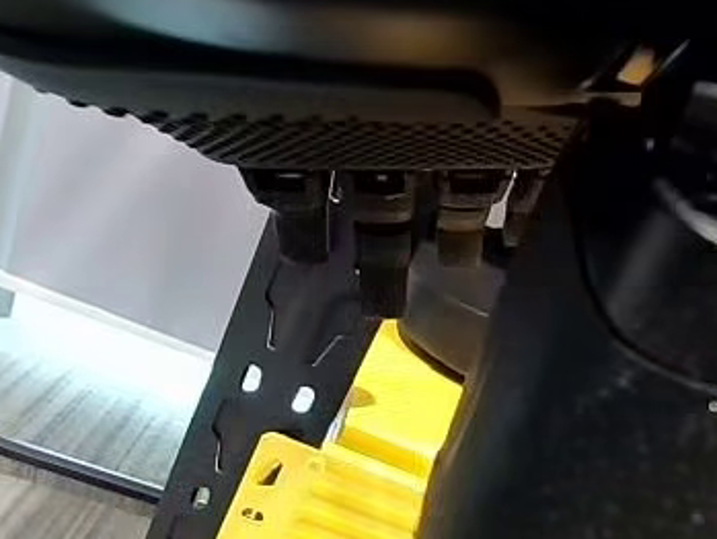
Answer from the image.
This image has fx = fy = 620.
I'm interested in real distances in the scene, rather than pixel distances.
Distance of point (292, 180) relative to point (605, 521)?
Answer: Roughly 73 mm.
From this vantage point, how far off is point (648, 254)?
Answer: Roughly 59 mm.
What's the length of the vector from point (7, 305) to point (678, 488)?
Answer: Roughly 1225 mm.
